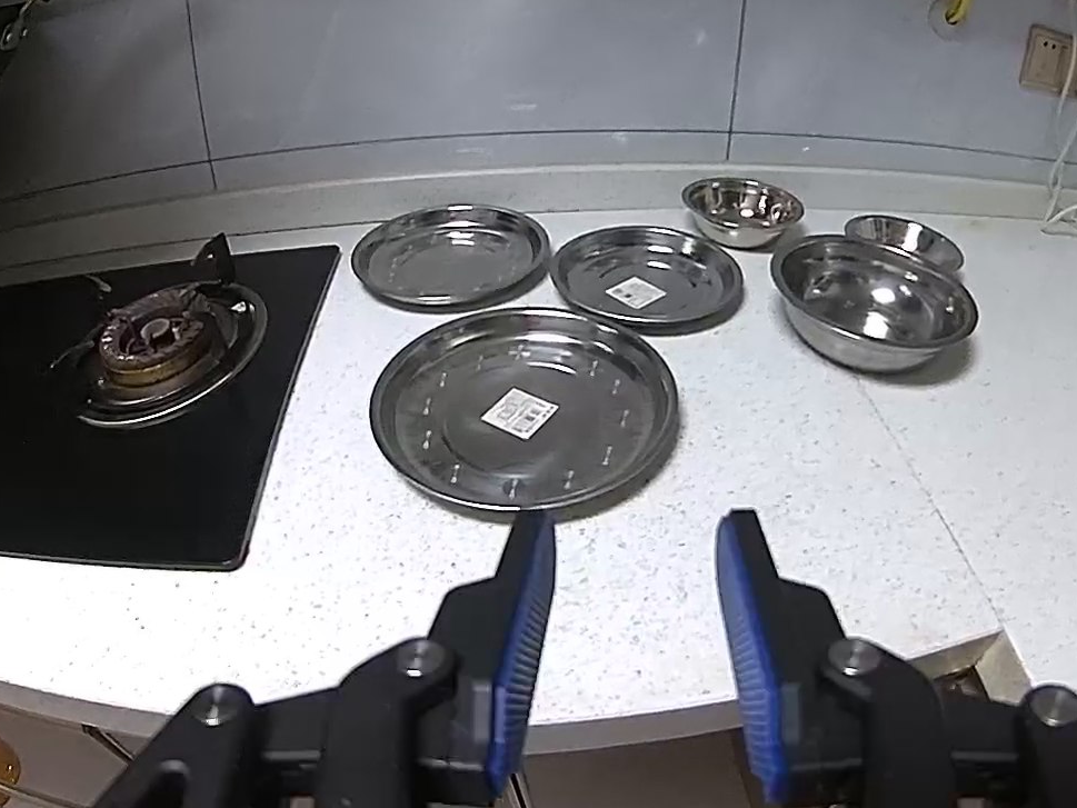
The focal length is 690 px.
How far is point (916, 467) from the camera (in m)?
0.42
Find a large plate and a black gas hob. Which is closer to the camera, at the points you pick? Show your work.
Large plate: pixel (531, 405), depth ≈ 45.8 cm
Black gas hob: pixel (105, 415), depth ≈ 39.3 cm
Compare the depths: 39.3 < 45.8
Closer to the camera: black gas hob
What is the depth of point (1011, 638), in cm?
31.3
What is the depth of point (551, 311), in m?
0.52
